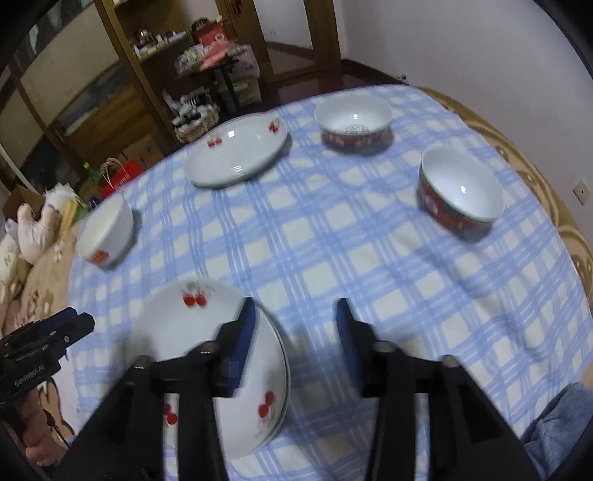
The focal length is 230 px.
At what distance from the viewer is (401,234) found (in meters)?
0.218

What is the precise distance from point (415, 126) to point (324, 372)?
1.228ft

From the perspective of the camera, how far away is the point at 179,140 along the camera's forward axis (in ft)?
3.569

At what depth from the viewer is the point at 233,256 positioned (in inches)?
10.03

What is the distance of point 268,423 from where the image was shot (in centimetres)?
14.5

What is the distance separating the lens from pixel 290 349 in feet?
0.650

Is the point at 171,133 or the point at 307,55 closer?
the point at 171,133

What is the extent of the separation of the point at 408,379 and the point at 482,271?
195 millimetres

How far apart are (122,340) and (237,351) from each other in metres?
0.282

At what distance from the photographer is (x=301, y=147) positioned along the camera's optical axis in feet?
1.090

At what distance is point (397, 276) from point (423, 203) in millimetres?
101

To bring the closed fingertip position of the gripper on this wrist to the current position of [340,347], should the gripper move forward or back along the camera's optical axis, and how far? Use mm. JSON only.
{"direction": "forward", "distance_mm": 62}

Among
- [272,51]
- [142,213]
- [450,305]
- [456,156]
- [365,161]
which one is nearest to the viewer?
[450,305]

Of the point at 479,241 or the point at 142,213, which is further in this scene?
the point at 142,213

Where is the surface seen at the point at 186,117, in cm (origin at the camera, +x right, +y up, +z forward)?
(-60.8, 71.2, 102.2)

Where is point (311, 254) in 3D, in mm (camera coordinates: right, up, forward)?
(16, -10, 237)

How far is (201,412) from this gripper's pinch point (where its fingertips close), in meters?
0.088

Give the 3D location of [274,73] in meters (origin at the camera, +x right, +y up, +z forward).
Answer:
(-0.185, 1.497, 1.566)

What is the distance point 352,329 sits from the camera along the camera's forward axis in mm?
85

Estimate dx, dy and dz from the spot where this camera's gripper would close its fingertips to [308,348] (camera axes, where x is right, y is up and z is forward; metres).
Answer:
(0.011, -0.059, 0.066)

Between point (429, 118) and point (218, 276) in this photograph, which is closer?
point (218, 276)

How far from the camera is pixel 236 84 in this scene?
119.5cm

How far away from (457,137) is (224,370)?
426 mm

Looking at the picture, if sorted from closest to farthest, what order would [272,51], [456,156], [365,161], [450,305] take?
[450,305], [456,156], [365,161], [272,51]

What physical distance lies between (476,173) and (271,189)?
0.868ft

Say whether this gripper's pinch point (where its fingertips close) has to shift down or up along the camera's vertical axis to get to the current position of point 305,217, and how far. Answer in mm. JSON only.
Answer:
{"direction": "up", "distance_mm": 68}

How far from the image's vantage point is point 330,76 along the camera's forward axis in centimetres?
157.8
